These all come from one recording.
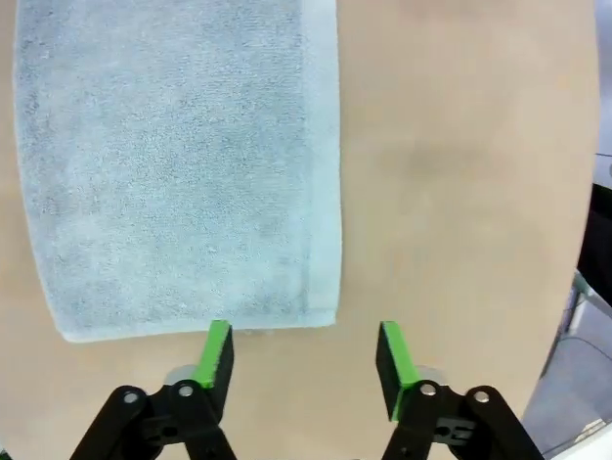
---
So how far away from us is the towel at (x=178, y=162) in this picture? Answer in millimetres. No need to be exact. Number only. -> 175
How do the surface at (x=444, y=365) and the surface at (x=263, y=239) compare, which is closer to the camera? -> surface at (x=263, y=239)
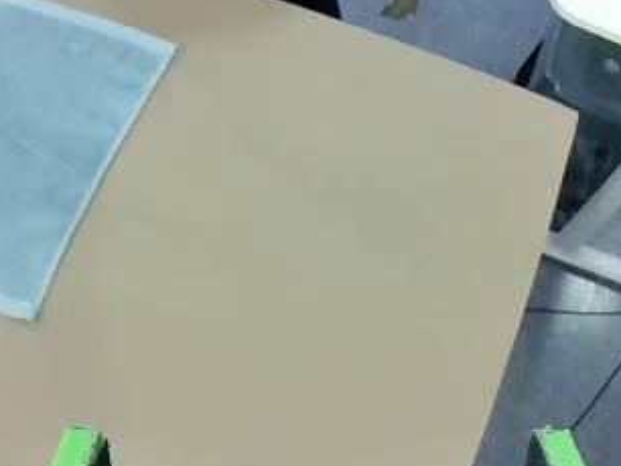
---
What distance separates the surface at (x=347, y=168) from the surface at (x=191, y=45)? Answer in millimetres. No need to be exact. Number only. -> 230
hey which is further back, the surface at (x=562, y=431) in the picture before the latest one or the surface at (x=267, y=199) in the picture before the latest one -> surface at (x=562, y=431) in the picture before the latest one
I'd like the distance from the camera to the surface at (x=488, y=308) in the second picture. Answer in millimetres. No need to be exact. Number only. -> 698
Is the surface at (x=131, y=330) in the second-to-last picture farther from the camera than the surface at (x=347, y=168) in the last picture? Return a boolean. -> false
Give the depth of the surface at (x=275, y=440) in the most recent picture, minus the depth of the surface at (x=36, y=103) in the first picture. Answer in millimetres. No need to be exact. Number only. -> 496
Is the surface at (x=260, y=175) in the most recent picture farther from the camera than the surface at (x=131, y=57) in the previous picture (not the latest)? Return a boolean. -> true
